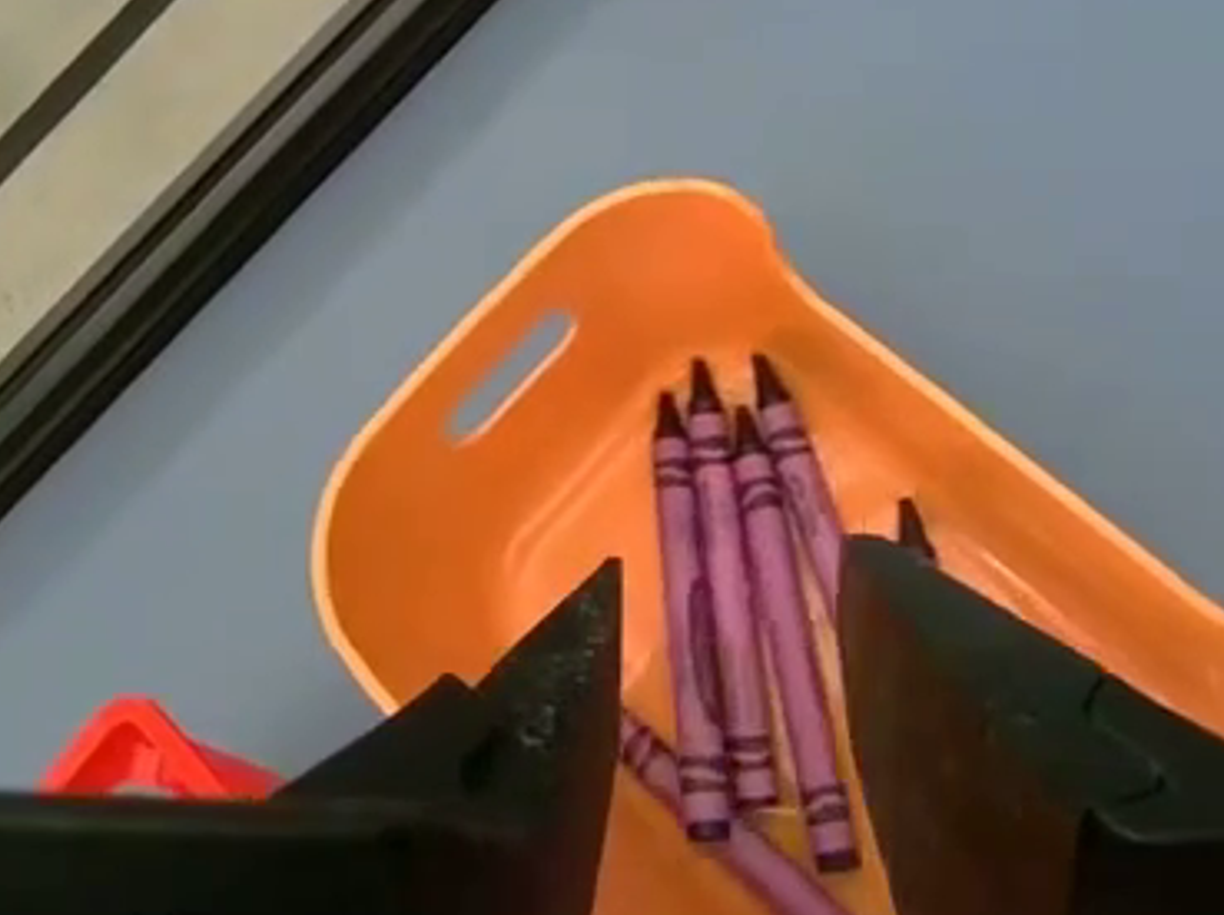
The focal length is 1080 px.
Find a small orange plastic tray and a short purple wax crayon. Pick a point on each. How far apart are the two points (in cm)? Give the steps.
Small orange plastic tray: at (469, 525), depth ≈ 22.0 cm
Short purple wax crayon: at (748, 724), depth ≈ 20.4 cm
Offset in the image plane ≈ 6.6 cm
Depth offset = 22.0 - 20.4 = 1.6 cm
Total distance = √(offset in the image plane² + depth offset²) = √(6.6² + 1.6²) = 6.8 cm
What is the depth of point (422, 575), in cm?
21.0
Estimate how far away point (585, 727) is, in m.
0.07
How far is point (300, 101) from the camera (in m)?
0.28
